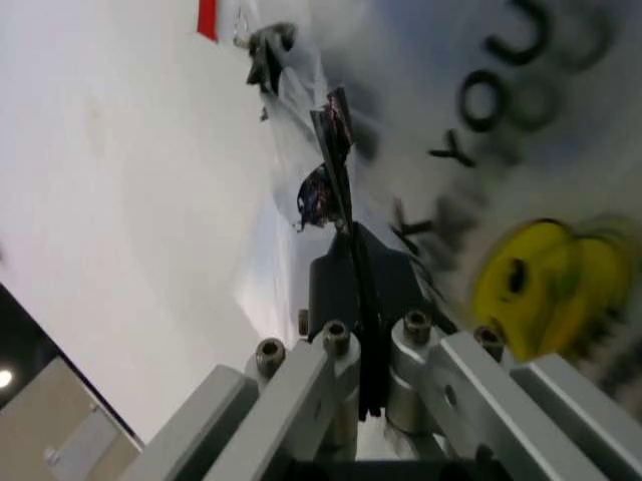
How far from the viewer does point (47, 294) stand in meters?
0.732

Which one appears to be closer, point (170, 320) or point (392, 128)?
point (392, 128)

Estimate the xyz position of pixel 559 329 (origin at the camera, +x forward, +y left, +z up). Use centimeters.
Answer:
(22.5, -16.9, -4.6)

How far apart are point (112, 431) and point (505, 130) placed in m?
2.629

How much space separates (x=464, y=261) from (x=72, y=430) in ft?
8.729

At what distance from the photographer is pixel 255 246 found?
355 millimetres

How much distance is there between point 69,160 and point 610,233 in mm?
624

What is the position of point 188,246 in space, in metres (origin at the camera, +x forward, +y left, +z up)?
(0.414, 0.165, -0.004)

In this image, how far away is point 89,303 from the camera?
63.2cm

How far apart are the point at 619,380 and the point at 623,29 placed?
166 millimetres

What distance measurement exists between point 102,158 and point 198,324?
213 millimetres

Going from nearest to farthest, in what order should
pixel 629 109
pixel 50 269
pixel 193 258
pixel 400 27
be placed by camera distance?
pixel 629 109 < pixel 400 27 < pixel 193 258 < pixel 50 269

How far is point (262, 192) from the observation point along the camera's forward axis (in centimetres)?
32.5

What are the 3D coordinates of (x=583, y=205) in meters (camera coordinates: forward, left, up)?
(0.195, -0.161, 0.016)

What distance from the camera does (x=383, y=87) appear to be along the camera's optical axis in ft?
0.765

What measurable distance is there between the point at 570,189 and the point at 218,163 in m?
0.298

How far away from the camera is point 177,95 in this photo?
1.100 feet

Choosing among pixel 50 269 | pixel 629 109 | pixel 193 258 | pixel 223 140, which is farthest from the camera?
pixel 50 269

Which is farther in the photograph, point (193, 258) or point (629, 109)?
point (193, 258)

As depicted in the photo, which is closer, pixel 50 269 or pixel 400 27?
pixel 400 27

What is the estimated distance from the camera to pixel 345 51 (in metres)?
0.238

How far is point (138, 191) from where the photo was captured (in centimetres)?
42.6

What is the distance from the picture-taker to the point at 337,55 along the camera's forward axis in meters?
0.242
